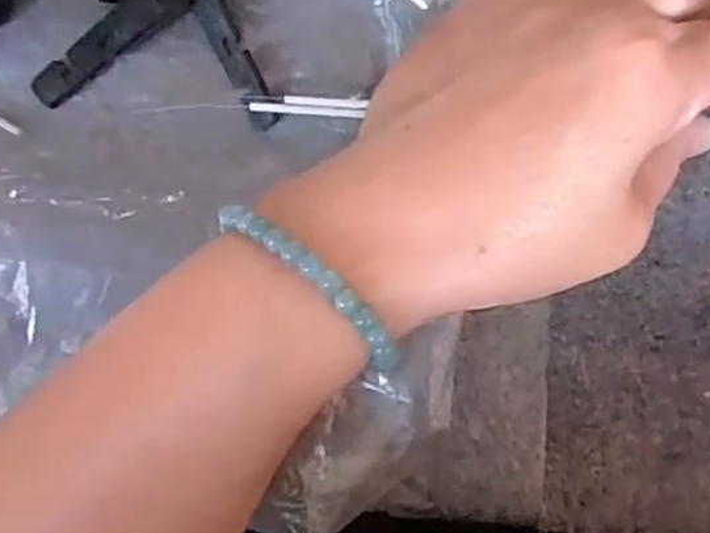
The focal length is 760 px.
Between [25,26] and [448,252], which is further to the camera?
[25,26]

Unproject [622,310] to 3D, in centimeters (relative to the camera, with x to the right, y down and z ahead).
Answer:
(8.1, 1.3, 22.6)

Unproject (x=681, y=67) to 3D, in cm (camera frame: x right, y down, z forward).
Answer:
(7.5, -4.6, 16.9)

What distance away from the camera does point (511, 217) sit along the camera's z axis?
167mm

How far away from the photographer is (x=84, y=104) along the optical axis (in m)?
0.234

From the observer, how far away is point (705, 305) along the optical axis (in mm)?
225

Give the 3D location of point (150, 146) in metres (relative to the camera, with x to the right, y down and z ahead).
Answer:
(-0.063, -0.037, 0.233)

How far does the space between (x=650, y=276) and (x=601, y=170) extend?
7.3 cm

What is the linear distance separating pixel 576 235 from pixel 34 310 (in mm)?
158

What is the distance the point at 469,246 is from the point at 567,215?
23mm

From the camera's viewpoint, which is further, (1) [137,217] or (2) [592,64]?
(1) [137,217]

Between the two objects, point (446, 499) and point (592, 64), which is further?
point (446, 499)

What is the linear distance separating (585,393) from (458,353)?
0.130 feet

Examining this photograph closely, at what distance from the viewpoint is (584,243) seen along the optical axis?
17.2cm

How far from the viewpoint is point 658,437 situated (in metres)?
0.225

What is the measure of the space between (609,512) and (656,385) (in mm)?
40

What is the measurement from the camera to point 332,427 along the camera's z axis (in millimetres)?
228

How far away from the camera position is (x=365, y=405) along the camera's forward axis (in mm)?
226

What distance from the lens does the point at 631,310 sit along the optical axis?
0.226 metres

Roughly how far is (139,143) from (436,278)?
114 millimetres

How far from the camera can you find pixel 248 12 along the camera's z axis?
234mm
